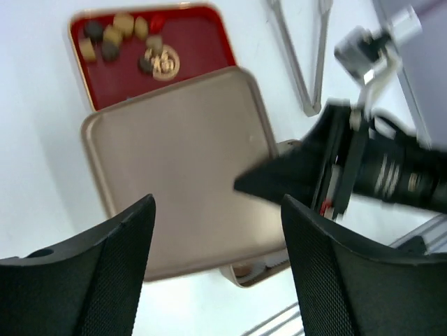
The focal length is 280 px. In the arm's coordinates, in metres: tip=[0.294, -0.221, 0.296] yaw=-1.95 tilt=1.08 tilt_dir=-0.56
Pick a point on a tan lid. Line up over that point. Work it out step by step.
Tan lid: pixel (182, 169)
Spot straight below the gripper: (174, 209)
Gap right in the image ≈ 0.005 m
Gap up in the image ≈ 0.041 m
Image right, in the arm's axes = (cos(yaw), sin(yaw)) = (cos(-1.95), sin(-1.95)) = (-0.370, -0.929)
Image up, in the arm's axes = (-sin(yaw), cos(yaw)) = (0.929, -0.370)
Move = gap right * image right + gap up * image up = 0.005 * (-0.370, -0.929) + 0.041 * (0.929, -0.370) = (0.036, -0.020) m
New position = tip + move = (0.294, -0.221) + (0.036, -0.020) = (0.330, -0.241) m
Length of the move = sqrt(0.036^2 + (-0.020)^2) = 0.041 m
Lined up before moving (within 0.02 m)? 0.041 >= 0.02, so no
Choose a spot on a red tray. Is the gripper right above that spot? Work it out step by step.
Red tray: pixel (196, 42)
Spot straight below the gripper: (174, 209)
Gap right in the image ≈ 0.049 m
Gap up in the image ≈ 0.284 m
Image right, in the arm's axes = (cos(yaw), sin(yaw)) = (cos(-1.95), sin(-1.95)) = (-0.370, -0.929)
Image up, in the arm's axes = (-sin(yaw), cos(yaw)) = (0.929, -0.370)
Move = gap right * image right + gap up * image up = 0.049 * (-0.370, -0.929) + 0.284 * (0.929, -0.370) = (0.246, -0.151) m
New position = tip + move = (0.294, -0.221) + (0.246, -0.151) = (0.540, -0.372) m
Length of the move = sqrt(0.246^2 + (-0.151)^2) = 0.289 m
Lined up (within 0.02 m)? 0.289 >= 0.02, so no
